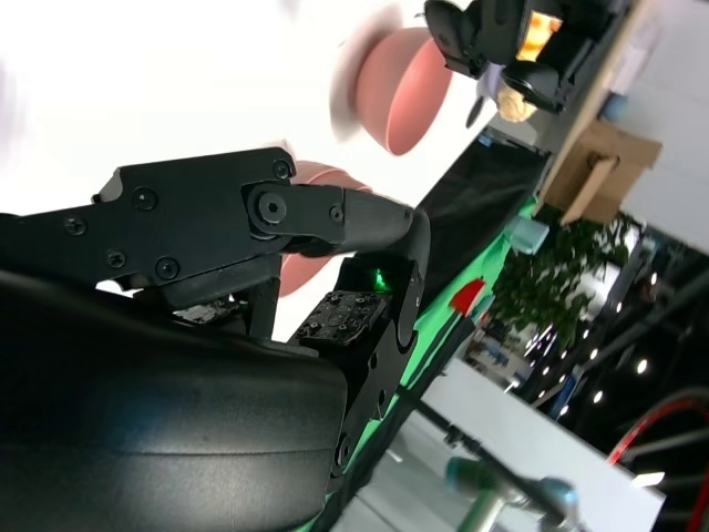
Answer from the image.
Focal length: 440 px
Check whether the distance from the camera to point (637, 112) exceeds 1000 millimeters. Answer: yes
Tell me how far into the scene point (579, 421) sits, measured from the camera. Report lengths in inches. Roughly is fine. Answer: about 193 inches
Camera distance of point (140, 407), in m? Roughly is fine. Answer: about 0.06 meters
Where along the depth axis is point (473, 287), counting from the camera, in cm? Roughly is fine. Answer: about 96 centimeters
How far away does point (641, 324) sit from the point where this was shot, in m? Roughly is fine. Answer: about 4.52 meters
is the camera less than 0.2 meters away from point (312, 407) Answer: yes
